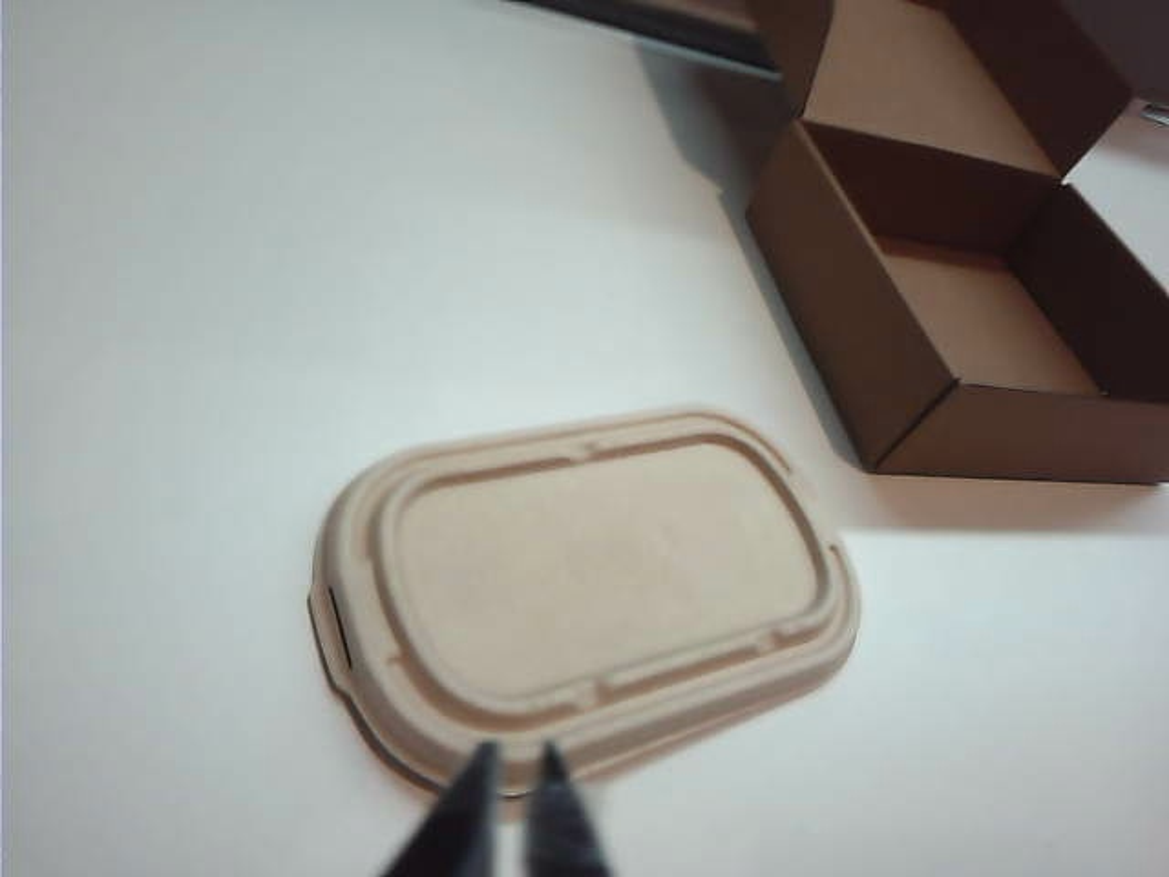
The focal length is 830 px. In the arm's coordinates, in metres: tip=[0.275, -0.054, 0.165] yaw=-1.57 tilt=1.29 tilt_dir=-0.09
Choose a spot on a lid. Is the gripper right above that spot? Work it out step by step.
Lid: pixel (603, 589)
Where the gripper would land: below the picture
Gap right in the picture ≈ 0.050 m
Gap up in the picture ≈ 0.115 m
Picture right, in the arm's axes = (cos(yaw), sin(yaw)) = (cos(-1.57), sin(-1.57)) = (0.001, -1.000)
Picture up, in the arm's axes = (-sin(yaw), cos(yaw)) = (1.000, 0.001)
Move = gap right × picture right + gap up × picture up = 0.050 × (0.001, -1.000) + 0.115 × (1.000, 0.001) = (0.115, -0.050) m
Target = tip + move = (0.275, -0.054) + (0.115, -0.050) = (0.390, -0.104) m
Distance to move = √(0.115² + (-0.050)²) = 0.125 m
Lined up (within 0.02 m)? 0.125 ≥ 0.02, so no
